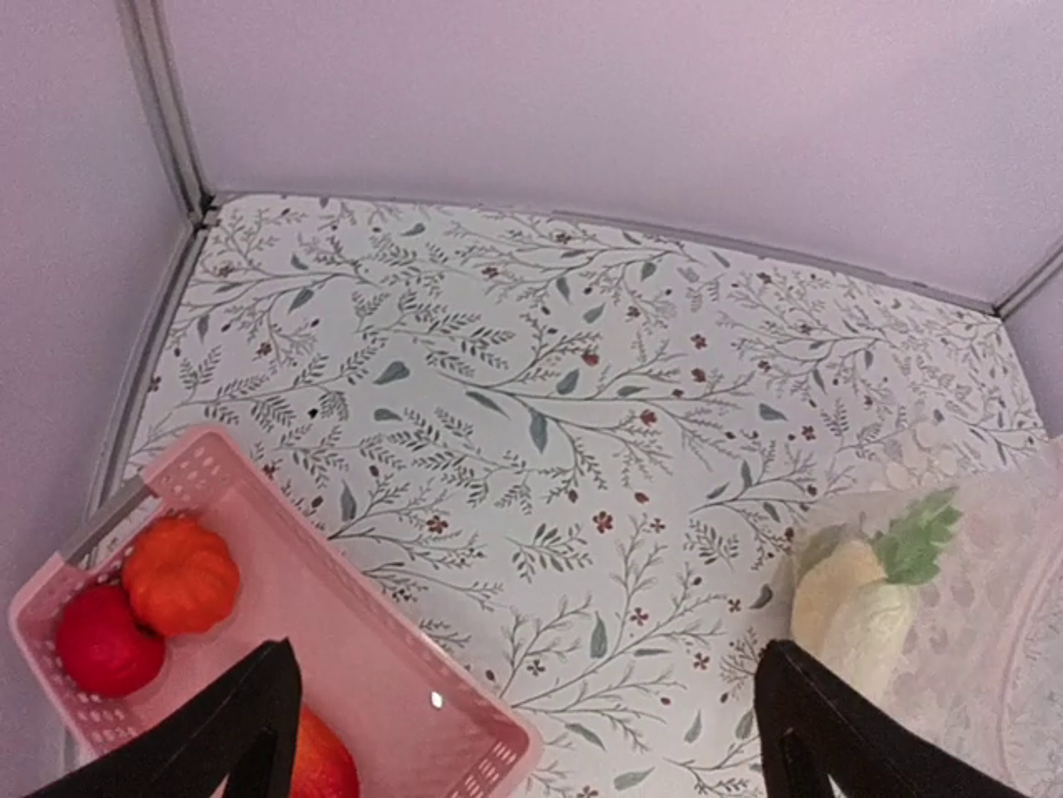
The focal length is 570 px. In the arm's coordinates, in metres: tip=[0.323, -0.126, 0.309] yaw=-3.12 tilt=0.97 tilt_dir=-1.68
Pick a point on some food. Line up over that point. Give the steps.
Food: at (108, 655)
Going straight down, the gripper lands at: (453, 681)
Gap right in the image ≈ -0.220 m
Gap up in the image ≈ -0.016 m (as if seen from straight overhead; perspective puts the point's pixel above the landing spot)
Image right, in the arm's axes = (cos(yaw), sin(yaw)) = (cos(-3.12), sin(-3.12)) = (-1.000, -0.022)
Image up, in the arm's axes = (-sin(yaw), cos(yaw)) = (0.022, -1.000)
Move = gap right × image right + gap up × image up = -0.220 × (-1.000, -0.022) + (-0.016) × (0.022, -1.000) = (0.220, 0.021) m
Target = tip + move = (0.323, -0.126) + (0.220, 0.021) = (0.543, -0.105) m
Distance to move = √(0.220² + 0.021²) = 0.221 m
Lined up before moving (within 0.02 m)? 0.221 ≥ 0.02, so no
